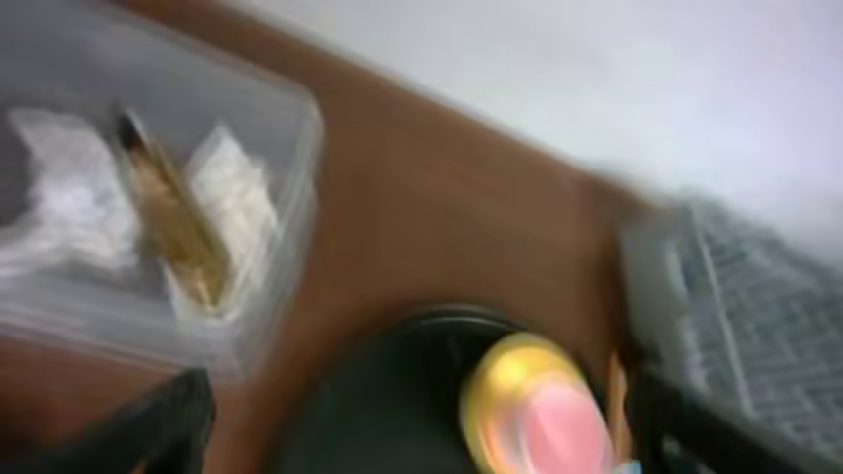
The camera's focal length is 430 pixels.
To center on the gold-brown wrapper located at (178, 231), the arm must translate left.
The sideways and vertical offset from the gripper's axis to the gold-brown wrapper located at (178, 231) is 18.3 centimetres to the left and 6.2 centimetres down.
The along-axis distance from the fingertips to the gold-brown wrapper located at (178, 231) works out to 21.5 centimetres.
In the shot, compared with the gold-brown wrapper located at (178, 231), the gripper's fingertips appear lower.
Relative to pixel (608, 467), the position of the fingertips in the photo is higher.
